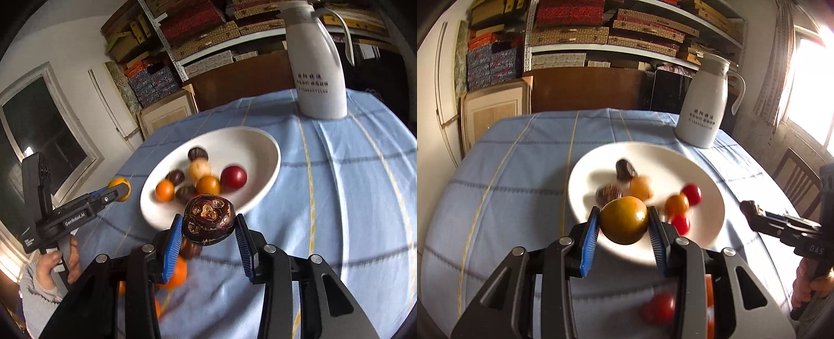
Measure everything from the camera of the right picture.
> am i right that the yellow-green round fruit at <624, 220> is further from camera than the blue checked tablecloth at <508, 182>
nope
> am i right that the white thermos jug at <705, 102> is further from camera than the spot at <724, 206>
yep
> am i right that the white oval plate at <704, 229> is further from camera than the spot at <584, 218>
yep
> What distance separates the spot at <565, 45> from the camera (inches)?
~30.4 in
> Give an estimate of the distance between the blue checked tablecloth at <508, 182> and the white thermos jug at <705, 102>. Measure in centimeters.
~52.1 cm
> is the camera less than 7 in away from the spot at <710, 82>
nope
